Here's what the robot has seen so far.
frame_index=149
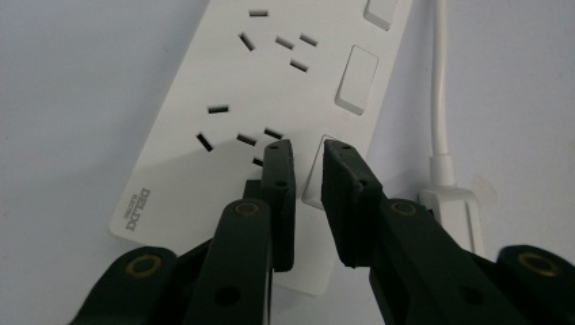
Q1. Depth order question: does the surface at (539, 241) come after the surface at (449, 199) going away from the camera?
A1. Yes.

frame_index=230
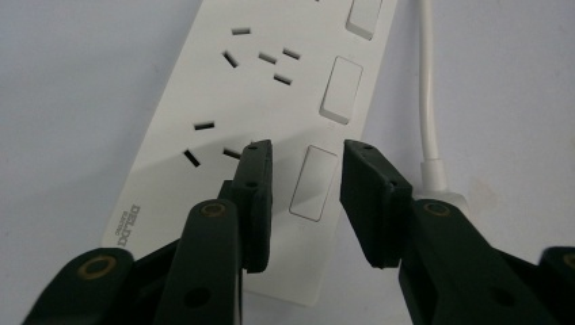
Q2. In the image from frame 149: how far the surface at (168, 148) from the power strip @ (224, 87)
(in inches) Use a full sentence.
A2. The distance from the surface at (168, 148) to the power strip @ (224, 87) is 1.2 in.

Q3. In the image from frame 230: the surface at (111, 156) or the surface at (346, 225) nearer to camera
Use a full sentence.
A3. Depth-wise, of the surface at (111, 156) and the surface at (346, 225), the nearer is the surface at (111, 156).

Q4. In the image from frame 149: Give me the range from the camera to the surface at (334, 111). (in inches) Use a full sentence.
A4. The estimated depth of the surface at (334, 111) from the camera is 4.9 in.

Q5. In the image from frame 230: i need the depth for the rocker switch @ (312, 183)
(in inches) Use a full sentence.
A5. The picture puts the rocker switch @ (312, 183) at a depth of 4.8 in.

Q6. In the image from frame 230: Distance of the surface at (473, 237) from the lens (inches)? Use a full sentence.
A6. From the lens, the surface at (473, 237) is about 2.4 in away.

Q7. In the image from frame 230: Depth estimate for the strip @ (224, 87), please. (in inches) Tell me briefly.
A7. From the lens, the strip @ (224, 87) is about 4.7 in away.

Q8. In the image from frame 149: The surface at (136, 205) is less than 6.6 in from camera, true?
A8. Yes.

